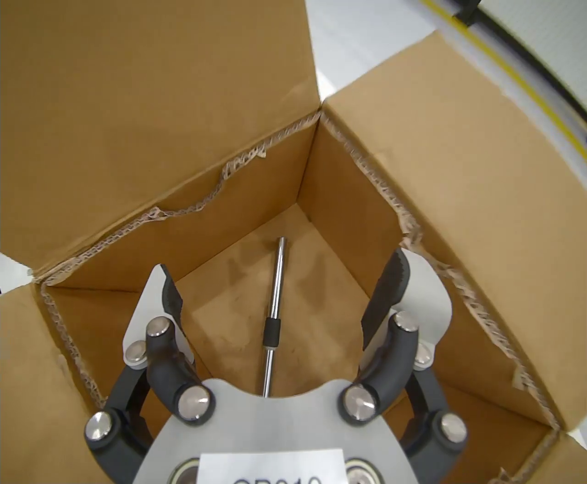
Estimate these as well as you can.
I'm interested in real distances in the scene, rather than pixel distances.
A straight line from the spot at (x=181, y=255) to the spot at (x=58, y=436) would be 15.4 cm long.
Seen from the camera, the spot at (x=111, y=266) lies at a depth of 17.2 cm.
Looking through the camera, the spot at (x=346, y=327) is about 28.1 cm away.
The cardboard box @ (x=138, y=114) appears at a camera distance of 11.3 cm.
